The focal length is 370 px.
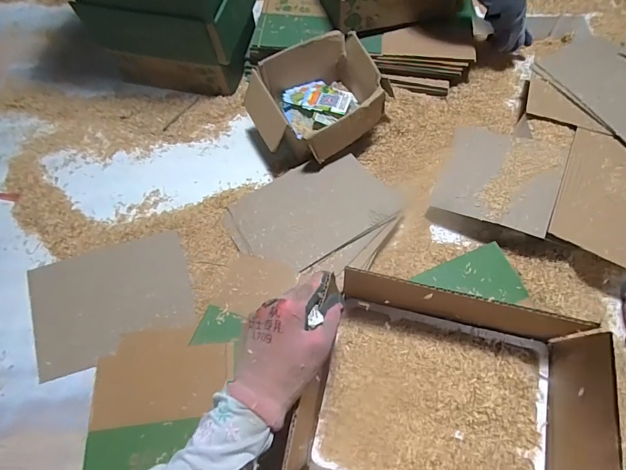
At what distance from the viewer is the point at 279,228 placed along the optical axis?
62.3 cm

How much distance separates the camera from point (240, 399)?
0.290 m

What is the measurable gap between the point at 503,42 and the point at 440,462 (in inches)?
28.77

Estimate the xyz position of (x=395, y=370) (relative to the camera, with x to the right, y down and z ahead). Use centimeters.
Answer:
(9.4, 15.3, 41.6)

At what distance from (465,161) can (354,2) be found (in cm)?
34.6

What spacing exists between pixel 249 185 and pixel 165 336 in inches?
11.56

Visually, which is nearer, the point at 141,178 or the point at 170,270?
the point at 170,270

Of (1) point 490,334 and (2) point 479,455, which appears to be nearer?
(2) point 479,455

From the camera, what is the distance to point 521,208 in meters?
0.578

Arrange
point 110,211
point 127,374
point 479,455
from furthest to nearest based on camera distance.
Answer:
point 110,211, point 127,374, point 479,455

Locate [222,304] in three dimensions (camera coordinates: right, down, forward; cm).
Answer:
(-13.3, 10.4, 56.7)

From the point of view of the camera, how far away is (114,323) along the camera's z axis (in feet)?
1.975

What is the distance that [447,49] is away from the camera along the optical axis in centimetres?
72.7

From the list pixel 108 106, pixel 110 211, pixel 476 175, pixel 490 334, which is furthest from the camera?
pixel 108 106

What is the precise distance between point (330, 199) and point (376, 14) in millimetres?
369

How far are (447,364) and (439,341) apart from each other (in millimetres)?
27

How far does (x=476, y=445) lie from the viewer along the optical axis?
386 mm

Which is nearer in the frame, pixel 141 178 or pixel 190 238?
pixel 190 238

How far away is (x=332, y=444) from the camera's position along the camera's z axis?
1.304ft

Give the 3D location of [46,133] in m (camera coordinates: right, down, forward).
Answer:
(-0.520, -0.200, 0.772)

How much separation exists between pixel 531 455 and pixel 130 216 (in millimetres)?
688

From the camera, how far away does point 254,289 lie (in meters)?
0.576

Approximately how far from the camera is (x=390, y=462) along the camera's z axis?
15.15 inches
